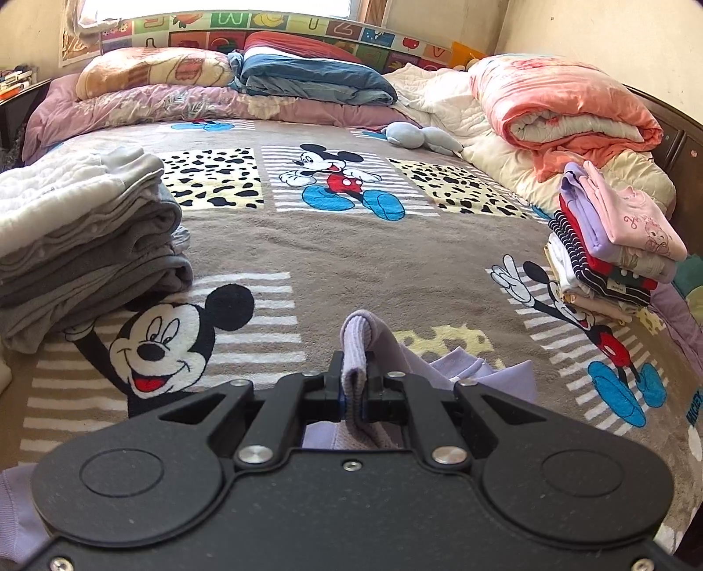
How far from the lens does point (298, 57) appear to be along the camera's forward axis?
0.93 metres

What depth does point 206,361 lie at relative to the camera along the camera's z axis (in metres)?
0.27

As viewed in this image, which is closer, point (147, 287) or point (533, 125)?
point (147, 287)

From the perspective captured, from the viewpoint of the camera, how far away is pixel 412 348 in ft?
1.11

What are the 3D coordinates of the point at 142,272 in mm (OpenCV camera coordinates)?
(-219, -11, 288)

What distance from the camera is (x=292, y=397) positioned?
0.287ft

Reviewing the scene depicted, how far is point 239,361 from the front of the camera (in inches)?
10.98

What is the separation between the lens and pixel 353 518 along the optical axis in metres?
0.04

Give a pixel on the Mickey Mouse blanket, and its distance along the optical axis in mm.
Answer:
(334, 259), 424 mm

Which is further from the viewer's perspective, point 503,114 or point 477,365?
point 503,114

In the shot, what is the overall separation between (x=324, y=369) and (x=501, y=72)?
40.42 inches

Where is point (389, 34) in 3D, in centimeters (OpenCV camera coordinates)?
(17.0, -117.2, 121.7)

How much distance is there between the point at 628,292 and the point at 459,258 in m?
0.33

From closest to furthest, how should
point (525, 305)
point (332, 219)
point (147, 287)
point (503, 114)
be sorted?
point (147, 287), point (525, 305), point (332, 219), point (503, 114)

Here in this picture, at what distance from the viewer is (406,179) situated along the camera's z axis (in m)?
0.70

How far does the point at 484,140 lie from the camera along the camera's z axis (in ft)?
3.06

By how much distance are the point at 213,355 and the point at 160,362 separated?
0.178ft

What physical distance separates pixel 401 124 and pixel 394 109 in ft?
0.67
